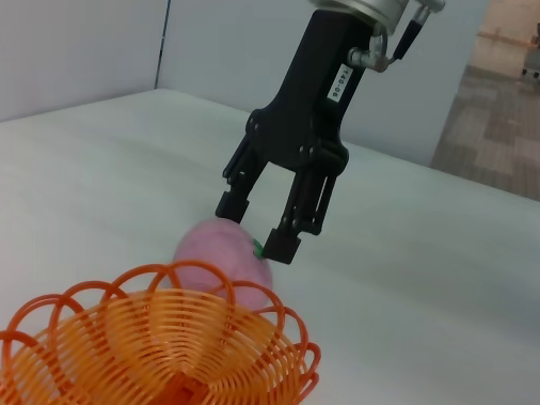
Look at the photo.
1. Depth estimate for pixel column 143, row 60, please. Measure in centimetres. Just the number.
81.5
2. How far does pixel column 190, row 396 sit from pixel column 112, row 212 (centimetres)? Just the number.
21.0
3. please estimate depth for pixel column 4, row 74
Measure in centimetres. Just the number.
58.3
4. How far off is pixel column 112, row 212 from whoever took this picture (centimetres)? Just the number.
47.5
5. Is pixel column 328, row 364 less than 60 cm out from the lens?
Yes.
